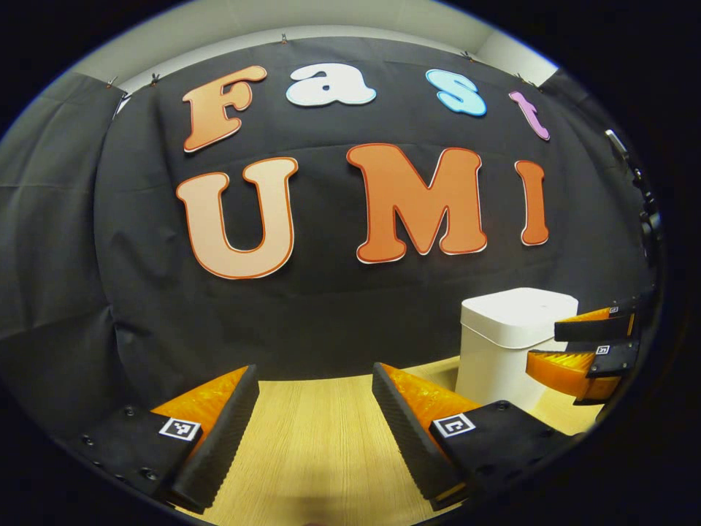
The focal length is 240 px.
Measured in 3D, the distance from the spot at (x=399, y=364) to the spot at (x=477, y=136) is 0.749 m.
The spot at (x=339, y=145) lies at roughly 0.450 m from the camera.
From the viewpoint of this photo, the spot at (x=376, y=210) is 0.475 m away.
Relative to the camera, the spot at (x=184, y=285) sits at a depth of 0.450 m.
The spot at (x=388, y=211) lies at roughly 0.479 m from the camera.
